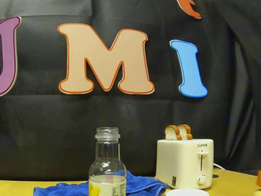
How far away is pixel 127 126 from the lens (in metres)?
0.640

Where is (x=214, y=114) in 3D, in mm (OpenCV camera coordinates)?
(376, 60, 760)

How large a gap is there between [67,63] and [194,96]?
0.518 m

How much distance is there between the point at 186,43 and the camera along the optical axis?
811 mm

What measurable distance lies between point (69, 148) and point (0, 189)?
27.8 cm

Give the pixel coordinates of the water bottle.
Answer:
[107, 193]

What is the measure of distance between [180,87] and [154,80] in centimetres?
11.5

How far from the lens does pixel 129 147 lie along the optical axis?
2.055ft

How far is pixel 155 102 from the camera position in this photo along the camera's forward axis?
27.67 inches

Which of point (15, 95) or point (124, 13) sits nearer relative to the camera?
point (15, 95)

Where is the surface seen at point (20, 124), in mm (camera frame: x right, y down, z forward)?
(-356, 89, 523)

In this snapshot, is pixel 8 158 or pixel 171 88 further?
pixel 171 88

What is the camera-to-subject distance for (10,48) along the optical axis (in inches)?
21.63

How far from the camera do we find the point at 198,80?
0.776m

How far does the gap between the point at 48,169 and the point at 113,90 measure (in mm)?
386

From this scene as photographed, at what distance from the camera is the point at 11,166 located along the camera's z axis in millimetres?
489

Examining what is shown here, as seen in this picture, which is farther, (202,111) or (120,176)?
(202,111)

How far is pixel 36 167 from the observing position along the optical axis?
1.704ft
